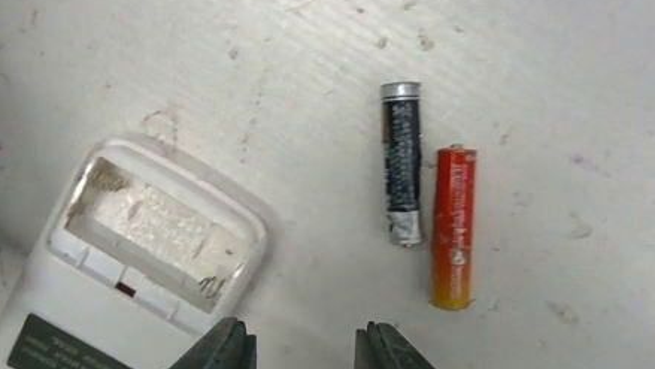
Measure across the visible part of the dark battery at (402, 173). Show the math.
Real span ≈ 4.2 cm
Endpoints: (400, 82), (404, 245)
Span in the image = √((404 − 400)² + (245 − 82)²) = 163 px
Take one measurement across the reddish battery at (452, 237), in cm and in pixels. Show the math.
Real span ≈ 4.3 cm
Endpoints: (449, 309), (456, 145)
Span in the image = √((456 − 449)² + (309 − 145)²) = 164 px
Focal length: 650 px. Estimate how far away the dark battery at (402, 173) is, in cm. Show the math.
Depth = focal length × real span ÷ span in the image = 650 × 4.2 ÷ 163 = 16.7 cm
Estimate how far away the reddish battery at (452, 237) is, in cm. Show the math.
Depth = focal length × real span ÷ span in the image = 650 × 4.3 ÷ 164 = 17.0 cm
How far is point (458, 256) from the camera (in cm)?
17.0
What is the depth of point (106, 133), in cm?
18.1
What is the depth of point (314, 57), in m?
0.17
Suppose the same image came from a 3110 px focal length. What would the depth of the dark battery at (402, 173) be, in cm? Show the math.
Depth = focal length × real span ÷ span in the image = 3110 × 4.2 ÷ 163 = 80.1 cm
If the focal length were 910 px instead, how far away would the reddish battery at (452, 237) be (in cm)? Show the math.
Depth = focal length × real span ÷ span in the image = 910 × 4.3 ÷ 164 = 23.9 cm
